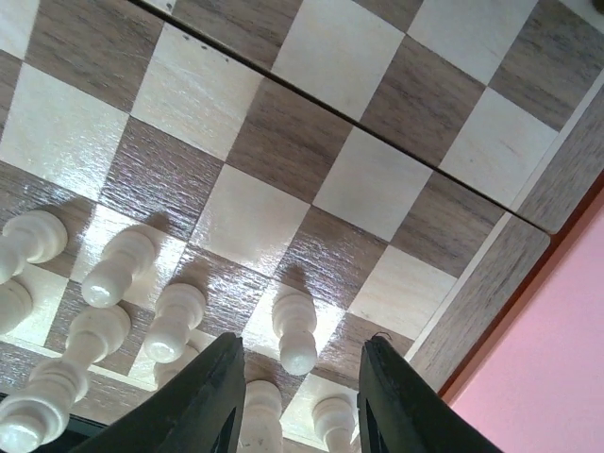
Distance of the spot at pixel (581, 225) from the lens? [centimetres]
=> Depth: 14.9 centimetres.
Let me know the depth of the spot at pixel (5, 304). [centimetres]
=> It's about 11.5 centimetres away.
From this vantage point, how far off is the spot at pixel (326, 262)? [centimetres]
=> Depth: 12.8 centimetres.
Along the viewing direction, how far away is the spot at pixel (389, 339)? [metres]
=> About 0.140 metres.
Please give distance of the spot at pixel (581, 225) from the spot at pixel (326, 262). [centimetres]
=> ~10.9 centimetres
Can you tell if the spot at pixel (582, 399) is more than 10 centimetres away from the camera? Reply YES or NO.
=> YES
